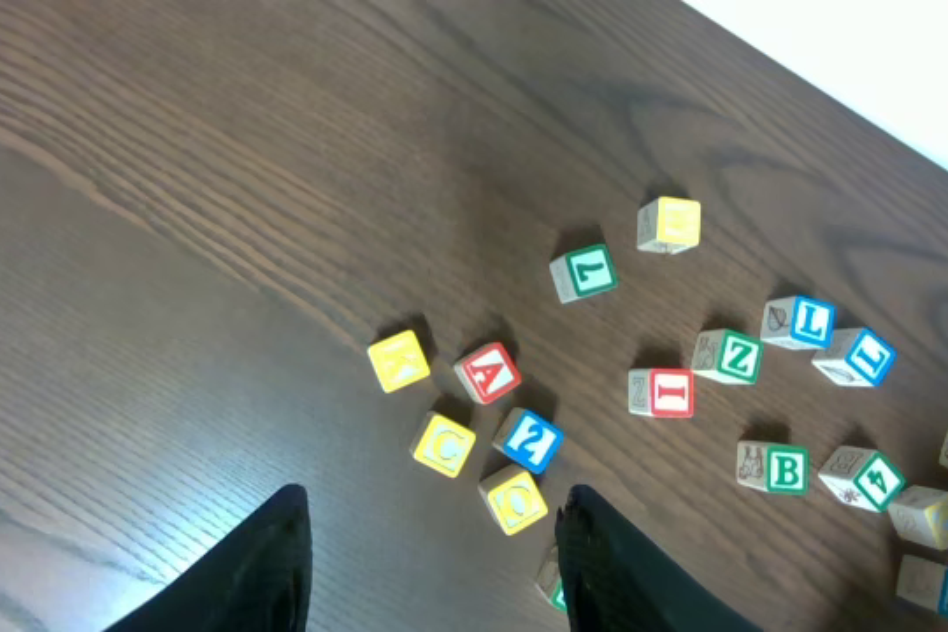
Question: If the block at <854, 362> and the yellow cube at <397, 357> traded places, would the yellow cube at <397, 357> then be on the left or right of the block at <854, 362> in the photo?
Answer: Right.

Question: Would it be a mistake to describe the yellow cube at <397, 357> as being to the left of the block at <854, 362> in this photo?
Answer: No.

